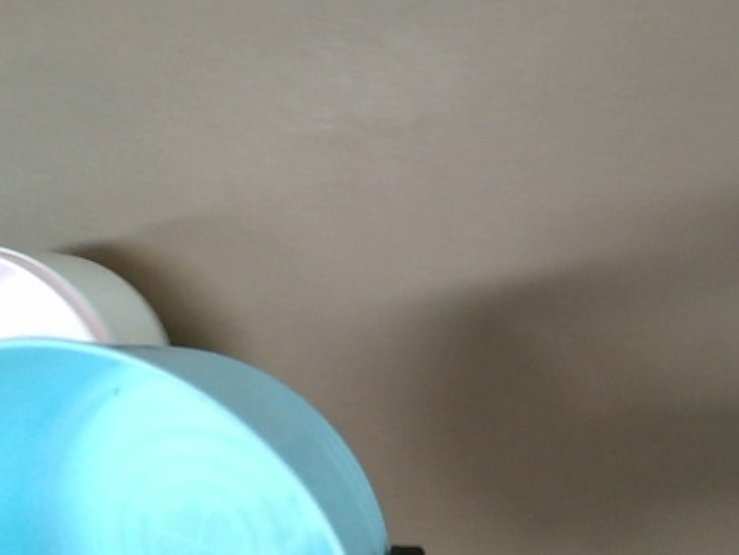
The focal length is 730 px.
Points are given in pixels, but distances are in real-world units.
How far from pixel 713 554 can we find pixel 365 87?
22.1cm

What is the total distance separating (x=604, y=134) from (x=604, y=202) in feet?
0.077

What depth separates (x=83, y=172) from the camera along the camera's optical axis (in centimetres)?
32.8

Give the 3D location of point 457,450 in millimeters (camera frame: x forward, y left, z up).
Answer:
(290, -36, -70)

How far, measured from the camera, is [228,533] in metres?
0.179

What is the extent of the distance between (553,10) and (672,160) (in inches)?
2.59

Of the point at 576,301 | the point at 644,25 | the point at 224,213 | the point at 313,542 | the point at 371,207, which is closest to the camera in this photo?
the point at 313,542

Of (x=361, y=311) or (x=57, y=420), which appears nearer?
(x=57, y=420)

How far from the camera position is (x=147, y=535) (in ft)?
0.604

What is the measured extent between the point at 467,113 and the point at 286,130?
7.2 centimetres

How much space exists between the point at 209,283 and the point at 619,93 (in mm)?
180

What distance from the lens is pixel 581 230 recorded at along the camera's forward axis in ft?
0.849

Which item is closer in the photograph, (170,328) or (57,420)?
(57,420)

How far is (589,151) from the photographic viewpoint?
0.832ft

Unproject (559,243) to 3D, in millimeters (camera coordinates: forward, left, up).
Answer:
(262, -69, 12)

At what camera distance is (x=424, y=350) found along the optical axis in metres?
0.288

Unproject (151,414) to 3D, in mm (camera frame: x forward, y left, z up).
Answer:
(176, 51, -33)

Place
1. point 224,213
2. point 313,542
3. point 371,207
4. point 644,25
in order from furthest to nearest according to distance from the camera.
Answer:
point 224,213 > point 371,207 > point 644,25 > point 313,542

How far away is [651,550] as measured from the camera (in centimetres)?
26.9

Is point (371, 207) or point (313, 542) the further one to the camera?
point (371, 207)

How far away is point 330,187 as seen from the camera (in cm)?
29.0

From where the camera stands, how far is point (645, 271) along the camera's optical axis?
0.253 meters

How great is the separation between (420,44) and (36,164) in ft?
0.593
